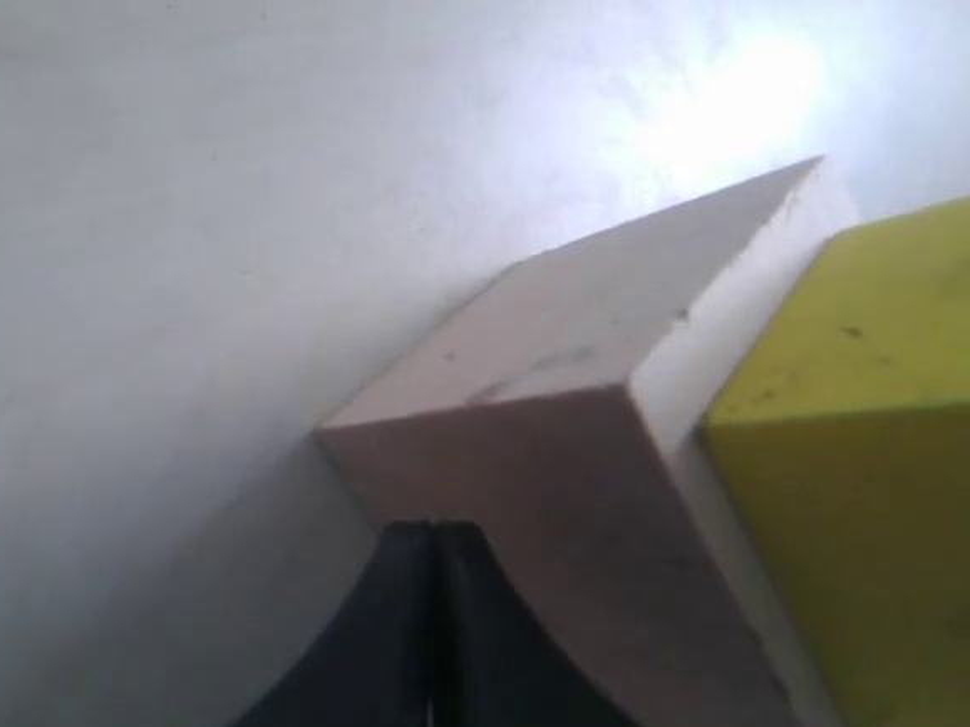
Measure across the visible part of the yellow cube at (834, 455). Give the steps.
Physical size ≈ 7.5 cm
Edge pixels: (834, 238), (834, 697)
Apparent size = 697 − 238 = 459 px
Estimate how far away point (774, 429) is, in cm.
10.7
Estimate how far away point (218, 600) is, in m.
0.153
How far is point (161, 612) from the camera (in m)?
0.147
